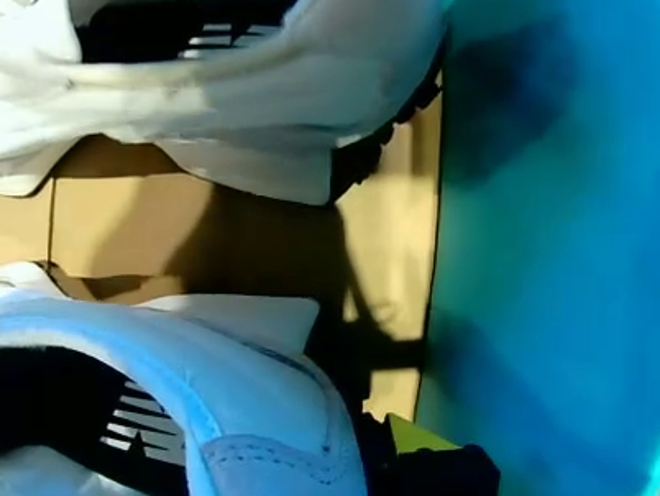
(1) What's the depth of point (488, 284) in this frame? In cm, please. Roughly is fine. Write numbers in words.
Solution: Twelve centimetres
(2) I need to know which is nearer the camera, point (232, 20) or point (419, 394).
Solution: Point (232, 20)
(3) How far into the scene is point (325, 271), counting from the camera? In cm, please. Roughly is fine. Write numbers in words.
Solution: Sixteen centimetres
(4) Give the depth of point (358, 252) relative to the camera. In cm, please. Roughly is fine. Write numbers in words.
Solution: Sixteen centimetres
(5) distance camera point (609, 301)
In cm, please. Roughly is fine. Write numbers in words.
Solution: Six centimetres
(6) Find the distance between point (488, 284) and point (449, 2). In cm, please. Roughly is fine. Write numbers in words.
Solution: Sixteen centimetres
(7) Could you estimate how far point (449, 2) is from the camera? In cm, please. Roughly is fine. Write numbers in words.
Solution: Fifteen centimetres
